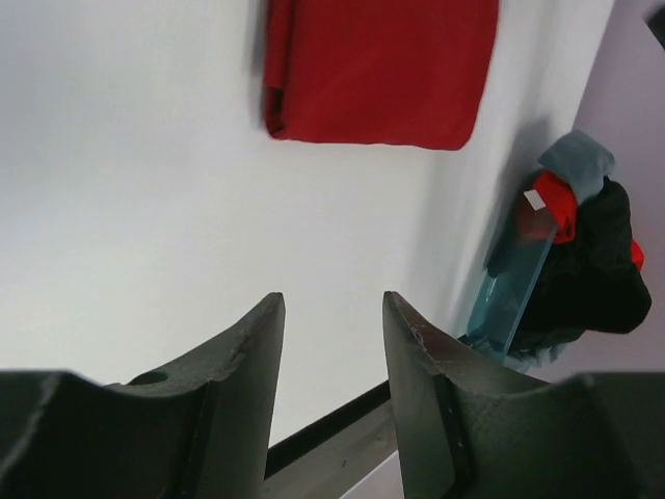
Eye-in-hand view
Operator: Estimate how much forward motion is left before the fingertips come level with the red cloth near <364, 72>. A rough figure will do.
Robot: 17 centimetres
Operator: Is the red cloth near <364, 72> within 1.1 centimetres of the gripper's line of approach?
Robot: no
